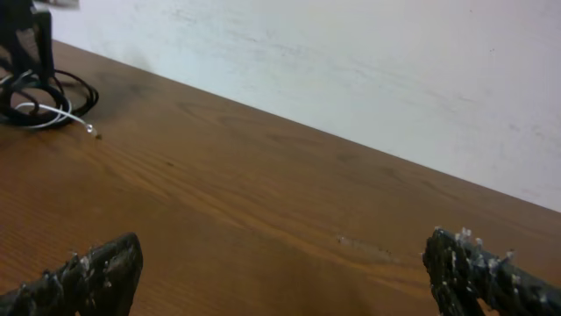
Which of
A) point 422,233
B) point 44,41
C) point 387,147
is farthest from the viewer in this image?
point 387,147

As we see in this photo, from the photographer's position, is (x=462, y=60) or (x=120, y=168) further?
(x=462, y=60)

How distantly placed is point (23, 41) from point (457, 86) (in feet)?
2.221

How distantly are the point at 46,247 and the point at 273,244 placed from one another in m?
0.222

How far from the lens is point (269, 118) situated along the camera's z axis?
0.639m

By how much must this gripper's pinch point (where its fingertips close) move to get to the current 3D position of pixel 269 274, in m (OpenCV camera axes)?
(-0.009, 0.088, 0.202)

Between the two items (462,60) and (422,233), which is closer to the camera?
(422,233)

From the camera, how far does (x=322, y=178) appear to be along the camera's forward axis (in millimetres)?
481

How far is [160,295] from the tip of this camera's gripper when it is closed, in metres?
0.206

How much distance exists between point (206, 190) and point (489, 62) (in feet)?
1.796

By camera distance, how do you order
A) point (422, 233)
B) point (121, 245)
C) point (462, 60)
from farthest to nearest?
point (462, 60) > point (422, 233) > point (121, 245)

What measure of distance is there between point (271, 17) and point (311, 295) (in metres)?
0.520

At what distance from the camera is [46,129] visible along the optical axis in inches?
15.99

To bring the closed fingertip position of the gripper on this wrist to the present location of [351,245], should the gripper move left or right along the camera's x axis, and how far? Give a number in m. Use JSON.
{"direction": "right", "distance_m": 0.094}

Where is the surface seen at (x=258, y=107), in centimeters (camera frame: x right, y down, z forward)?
(-4.7, -11.6, 67.2)

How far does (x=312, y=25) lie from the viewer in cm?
56.7

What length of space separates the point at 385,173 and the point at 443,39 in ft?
0.883

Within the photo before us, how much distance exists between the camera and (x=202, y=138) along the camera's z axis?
1.629 ft

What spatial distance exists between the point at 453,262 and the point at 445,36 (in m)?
0.569

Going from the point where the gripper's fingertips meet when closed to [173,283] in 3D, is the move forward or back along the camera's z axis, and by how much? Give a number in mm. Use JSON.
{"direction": "forward", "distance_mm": 167}

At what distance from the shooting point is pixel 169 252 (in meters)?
0.289

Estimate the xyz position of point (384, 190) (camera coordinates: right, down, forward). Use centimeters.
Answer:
(18.7, 6.0, 49.8)

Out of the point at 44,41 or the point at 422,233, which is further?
the point at 422,233

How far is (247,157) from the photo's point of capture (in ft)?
1.574

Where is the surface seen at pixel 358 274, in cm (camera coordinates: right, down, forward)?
(9.3, 13.5, 32.6)

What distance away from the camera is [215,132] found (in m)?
0.526

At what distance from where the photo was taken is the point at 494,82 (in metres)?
0.527
